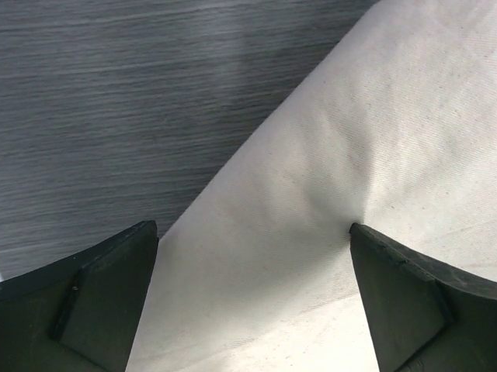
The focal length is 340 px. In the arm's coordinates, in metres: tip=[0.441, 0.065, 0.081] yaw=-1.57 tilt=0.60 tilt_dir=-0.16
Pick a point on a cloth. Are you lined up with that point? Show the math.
Cloth: pixel (422, 142)
Where the gripper would land, going straight down: (252, 228)
Error right in the image ~ 0.062 m
Error up in the image ~ 0.040 m
Image right, in the arm's axes = (cos(yaw), sin(yaw)) = (cos(-1.57), sin(-1.57)) = (0.001, -1.000)
Image up, in the arm's axes = (-sin(yaw), cos(yaw)) = (1.000, 0.001)
Move = error right * image right + error up * image up = 0.062 * (0.001, -1.000) + 0.040 * (1.000, 0.001) = (0.040, -0.062) m
Goal = tip + move = (0.441, 0.065) + (0.040, -0.062) = (0.481, 0.003) m
Length of the move = sqrt(0.040**2 + (-0.062)**2) = 0.074 m
Lined up (within 0.02 m)? 0.074 >= 0.02, so no
